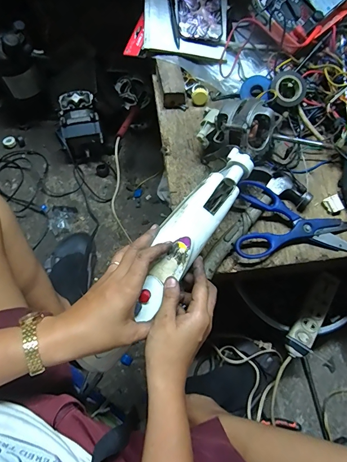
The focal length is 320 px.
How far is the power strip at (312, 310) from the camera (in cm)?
65.6
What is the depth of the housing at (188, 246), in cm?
43.2
